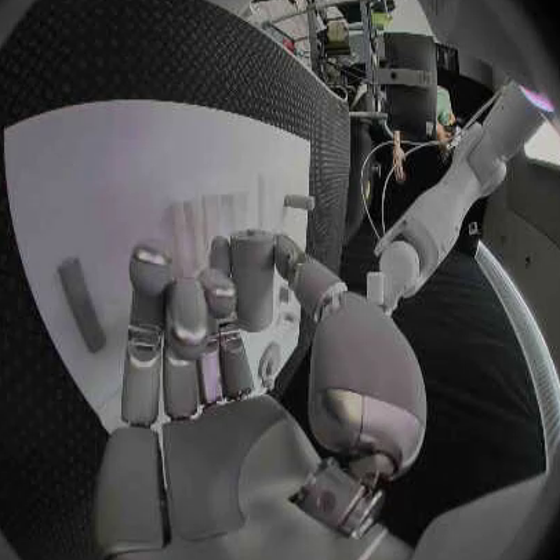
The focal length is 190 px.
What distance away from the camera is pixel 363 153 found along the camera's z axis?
3.981 ft

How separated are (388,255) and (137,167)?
38.5 cm

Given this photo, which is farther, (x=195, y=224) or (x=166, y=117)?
(x=195, y=224)

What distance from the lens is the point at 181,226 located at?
0.135 metres

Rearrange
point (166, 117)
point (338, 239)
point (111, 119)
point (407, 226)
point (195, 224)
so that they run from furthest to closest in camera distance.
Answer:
1. point (338, 239)
2. point (407, 226)
3. point (195, 224)
4. point (166, 117)
5. point (111, 119)

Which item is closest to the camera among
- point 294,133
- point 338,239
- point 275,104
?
point 275,104

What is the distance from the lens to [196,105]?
12.6 cm

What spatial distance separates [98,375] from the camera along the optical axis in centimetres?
8.7

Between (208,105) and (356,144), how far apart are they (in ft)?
4.703

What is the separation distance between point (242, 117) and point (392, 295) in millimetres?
335

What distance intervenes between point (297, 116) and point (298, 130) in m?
0.019

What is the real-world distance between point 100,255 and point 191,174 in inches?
3.41

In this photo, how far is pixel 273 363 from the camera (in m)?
0.322

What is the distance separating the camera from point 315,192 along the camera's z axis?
0.374m

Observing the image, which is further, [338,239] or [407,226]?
[338,239]

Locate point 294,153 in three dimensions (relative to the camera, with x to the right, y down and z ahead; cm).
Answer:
(2.6, -15.7, 26.7)

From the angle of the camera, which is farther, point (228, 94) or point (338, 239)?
point (338, 239)

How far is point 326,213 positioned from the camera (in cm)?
45.8

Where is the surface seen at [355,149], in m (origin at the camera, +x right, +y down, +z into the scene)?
(0.585, -0.785, 1.241)

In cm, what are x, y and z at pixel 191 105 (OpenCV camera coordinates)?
(-6.9, -11.7, 11.7)

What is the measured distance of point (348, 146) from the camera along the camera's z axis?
55.6 cm

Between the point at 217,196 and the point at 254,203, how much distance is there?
56mm

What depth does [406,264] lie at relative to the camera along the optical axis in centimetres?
30.3
